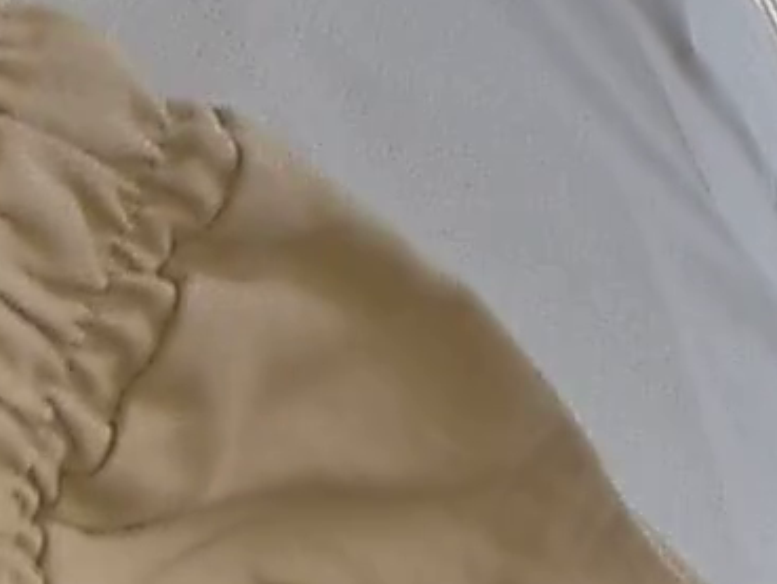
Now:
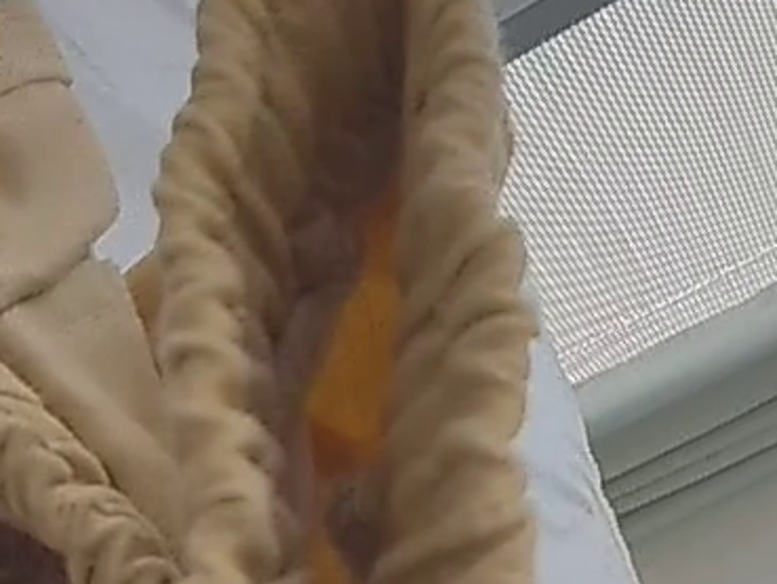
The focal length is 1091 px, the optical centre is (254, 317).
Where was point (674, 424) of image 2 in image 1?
out of view
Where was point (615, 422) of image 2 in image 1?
out of view
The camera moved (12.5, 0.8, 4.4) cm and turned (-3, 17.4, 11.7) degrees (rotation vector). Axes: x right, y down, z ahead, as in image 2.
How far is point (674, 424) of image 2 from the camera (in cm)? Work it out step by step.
In image 1: out of view, so can't triangulate
Estimated depth ≈ 180.2 cm
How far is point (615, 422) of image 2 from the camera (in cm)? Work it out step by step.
In image 1: out of view, so can't triangulate
Estimated depth ≈ 178.5 cm
